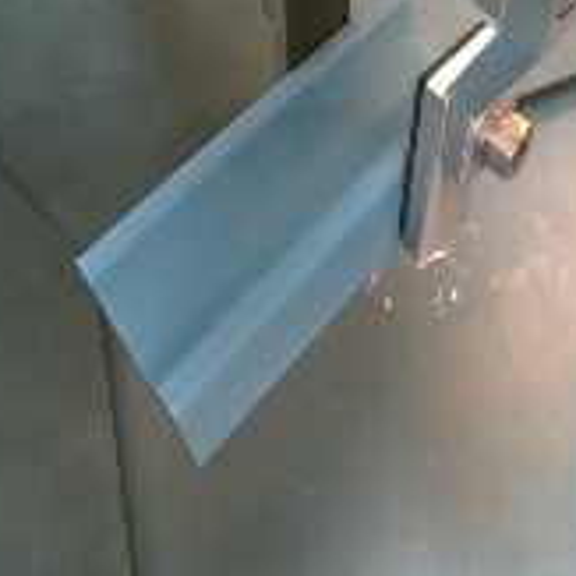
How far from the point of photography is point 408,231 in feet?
0.448

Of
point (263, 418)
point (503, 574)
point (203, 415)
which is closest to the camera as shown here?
point (203, 415)

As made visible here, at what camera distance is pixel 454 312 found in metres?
0.213

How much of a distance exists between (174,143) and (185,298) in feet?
0.370

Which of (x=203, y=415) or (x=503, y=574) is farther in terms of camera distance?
(x=503, y=574)

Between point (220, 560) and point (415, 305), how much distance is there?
0.100 m

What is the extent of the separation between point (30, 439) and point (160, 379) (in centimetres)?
7.6

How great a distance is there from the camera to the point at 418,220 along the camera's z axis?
0.131 m

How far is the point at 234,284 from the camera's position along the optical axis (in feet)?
0.397

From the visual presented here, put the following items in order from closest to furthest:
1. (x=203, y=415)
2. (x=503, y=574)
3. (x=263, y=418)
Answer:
(x=203, y=415) < (x=503, y=574) < (x=263, y=418)

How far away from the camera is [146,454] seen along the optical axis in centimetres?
19.6

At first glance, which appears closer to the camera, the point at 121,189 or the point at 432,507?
the point at 432,507

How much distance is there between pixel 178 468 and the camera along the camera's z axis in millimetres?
193

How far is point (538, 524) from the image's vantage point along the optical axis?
17.8 cm

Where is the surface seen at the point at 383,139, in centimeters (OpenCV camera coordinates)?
(2.5, -2.9, 14.1)

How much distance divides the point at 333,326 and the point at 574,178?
0.405 feet

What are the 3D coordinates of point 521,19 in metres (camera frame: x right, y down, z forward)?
(0.044, -0.038, 0.100)

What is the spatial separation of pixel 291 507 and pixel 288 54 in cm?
10.9

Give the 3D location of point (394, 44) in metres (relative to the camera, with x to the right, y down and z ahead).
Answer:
(0.030, -0.052, 0.154)

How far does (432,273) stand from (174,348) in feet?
0.441

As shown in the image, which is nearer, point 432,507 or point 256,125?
point 256,125

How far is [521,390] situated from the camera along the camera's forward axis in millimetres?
198

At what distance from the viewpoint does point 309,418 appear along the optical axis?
19.8 centimetres
